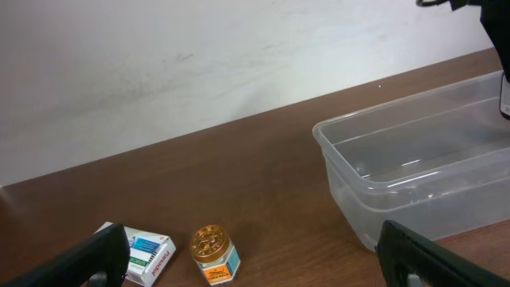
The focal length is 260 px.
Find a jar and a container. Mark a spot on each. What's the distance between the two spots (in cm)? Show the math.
Jar: at (215, 255), depth ≈ 25.0 cm
Container: at (417, 151), depth ≈ 34.7 cm
Offset across the image ≈ 27.5 cm
Depth offset = 34.7 - 25.0 = 9.7 cm
Distance = √(offset across the image² + depth offset²) = √(27.5² + 9.7²) = 29.2 cm
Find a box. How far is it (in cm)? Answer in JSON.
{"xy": [151, 245], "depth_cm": 30.2}
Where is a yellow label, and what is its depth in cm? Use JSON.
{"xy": [218, 274], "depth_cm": 26.2}
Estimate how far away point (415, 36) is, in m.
0.615
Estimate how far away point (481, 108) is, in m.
0.330
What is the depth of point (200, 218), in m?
0.369
